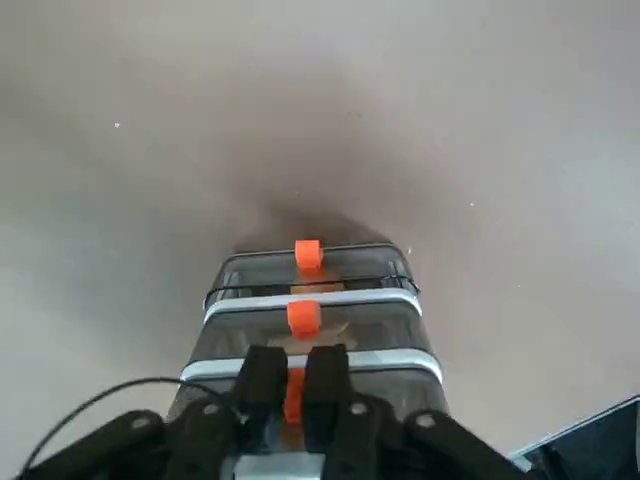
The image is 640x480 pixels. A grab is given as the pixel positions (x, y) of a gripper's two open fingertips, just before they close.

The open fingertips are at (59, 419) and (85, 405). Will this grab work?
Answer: No

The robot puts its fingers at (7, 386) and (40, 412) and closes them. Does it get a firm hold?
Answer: No

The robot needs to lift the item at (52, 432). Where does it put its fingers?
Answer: [[85, 386], [107, 403]]

